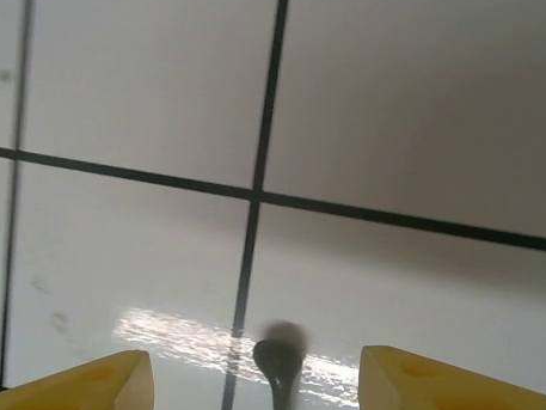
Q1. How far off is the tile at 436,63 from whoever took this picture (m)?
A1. 0.142 m.

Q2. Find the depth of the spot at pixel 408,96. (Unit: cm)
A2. 14.5 cm.

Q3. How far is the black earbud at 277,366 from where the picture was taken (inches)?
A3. 6.1 in.

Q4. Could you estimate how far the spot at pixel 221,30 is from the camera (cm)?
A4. 15.6 cm.

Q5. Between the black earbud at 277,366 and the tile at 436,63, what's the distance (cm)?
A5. 10.7 cm.

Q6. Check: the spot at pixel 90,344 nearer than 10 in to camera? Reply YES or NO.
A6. YES.

